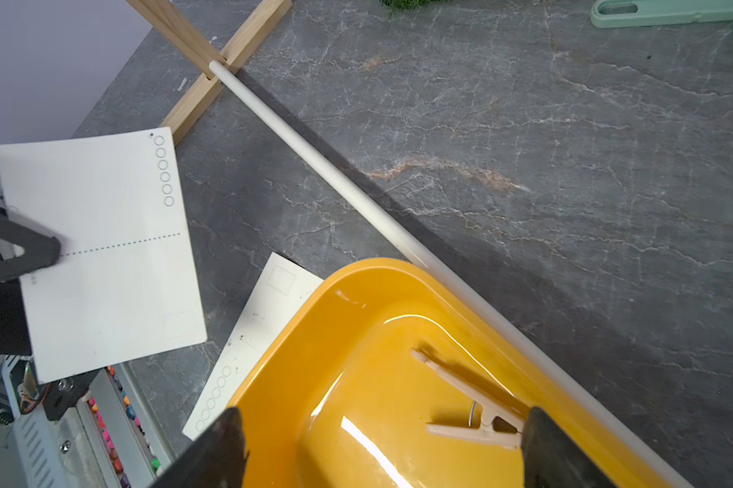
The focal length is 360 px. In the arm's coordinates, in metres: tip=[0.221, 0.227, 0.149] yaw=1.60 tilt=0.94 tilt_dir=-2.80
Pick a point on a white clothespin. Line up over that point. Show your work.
White clothespin: pixel (493, 410)
Spot straight below the gripper: (470, 413)
Error right in the picture ≈ 0.014 m
Error up in the picture ≈ 0.003 m
Picture right, in the arm's axes = (cos(yaw), sin(yaw)) = (cos(1.60), sin(1.60)) = (-0.029, 1.000)
Picture up, in the arm's axes = (-sin(yaw), cos(yaw)) = (-1.000, -0.029)
Move = error right · picture right + error up · picture up = 0.014 · (-0.029, 1.000) + 0.003 · (-1.000, -0.029) = (-0.003, 0.014) m
Goal = tip + move = (0.221, 0.227) + (-0.003, 0.014) = (0.218, 0.241) m
Length of the move = √((-0.003)² + 0.014²) = 0.014 m
Lined up already (within 0.02 m)? 0.014 < 0.02, so yes
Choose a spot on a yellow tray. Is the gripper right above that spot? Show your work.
Yellow tray: pixel (360, 486)
Spot straight below the gripper: (470, 413)
Error right in the picture ≈ -0.068 m
Error up in the picture ≈ -0.038 m
Picture right, in the arm's axes = (cos(yaw), sin(yaw)) = (cos(1.60), sin(1.60)) = (-0.029, 1.000)
Picture up, in the arm's axes = (-sin(yaw), cos(yaw)) = (-1.000, -0.029)
Move = error right · picture right + error up · picture up = -0.068 · (-0.029, 1.000) + (-0.038) · (-1.000, -0.029) = (0.040, -0.067) m
Goal = tip + move = (0.221, 0.227) + (0.040, -0.067) = (0.261, 0.160) m
Length of the move = √(0.040² + (-0.067)²) = 0.078 m
Lined up (within 0.02 m)? 0.078 ≥ 0.02, so no
